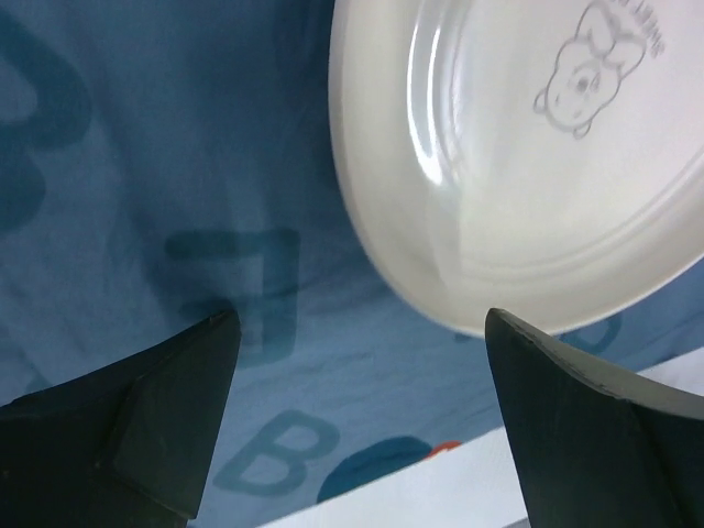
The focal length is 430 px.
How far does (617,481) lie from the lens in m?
0.072

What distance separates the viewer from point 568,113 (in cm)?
14.9

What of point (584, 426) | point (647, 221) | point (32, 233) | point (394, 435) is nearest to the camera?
point (584, 426)

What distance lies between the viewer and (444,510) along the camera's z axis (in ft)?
0.988

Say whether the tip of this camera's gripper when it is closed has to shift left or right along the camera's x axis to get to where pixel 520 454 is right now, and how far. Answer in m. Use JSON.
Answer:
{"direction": "right", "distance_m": 0.044}

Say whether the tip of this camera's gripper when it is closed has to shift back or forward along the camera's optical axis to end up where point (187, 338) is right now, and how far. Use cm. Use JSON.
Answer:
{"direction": "back", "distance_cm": 3.4}

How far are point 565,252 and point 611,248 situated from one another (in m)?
0.022

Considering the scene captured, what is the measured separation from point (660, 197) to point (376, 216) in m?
0.139

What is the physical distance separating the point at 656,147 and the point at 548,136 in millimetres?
57

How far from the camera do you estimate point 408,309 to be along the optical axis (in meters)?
0.176

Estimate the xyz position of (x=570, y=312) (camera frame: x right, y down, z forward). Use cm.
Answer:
(9.0, 2.0, 18.1)

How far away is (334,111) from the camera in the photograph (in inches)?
4.18

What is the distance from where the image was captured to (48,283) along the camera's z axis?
4.80 inches

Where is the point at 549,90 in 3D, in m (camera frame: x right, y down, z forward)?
(0.064, -0.058, 0.141)

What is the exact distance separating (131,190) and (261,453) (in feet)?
0.439

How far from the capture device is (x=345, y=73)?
0.101 meters

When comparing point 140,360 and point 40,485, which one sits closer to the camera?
point 40,485

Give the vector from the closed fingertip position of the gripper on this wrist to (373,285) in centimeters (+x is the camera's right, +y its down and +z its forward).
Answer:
(0.5, -1.1, 1.4)

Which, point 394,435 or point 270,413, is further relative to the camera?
point 394,435

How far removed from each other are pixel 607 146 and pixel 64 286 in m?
0.193

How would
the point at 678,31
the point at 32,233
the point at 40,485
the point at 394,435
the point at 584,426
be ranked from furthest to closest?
the point at 394,435 > the point at 678,31 > the point at 32,233 > the point at 584,426 > the point at 40,485

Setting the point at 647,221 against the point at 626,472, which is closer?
the point at 626,472

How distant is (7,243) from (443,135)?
5.03 inches

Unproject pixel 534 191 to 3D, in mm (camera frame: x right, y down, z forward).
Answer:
(67, -28, 163)

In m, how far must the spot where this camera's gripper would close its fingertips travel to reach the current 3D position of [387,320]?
0.029

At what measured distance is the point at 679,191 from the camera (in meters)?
0.184

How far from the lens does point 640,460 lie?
0.066 m
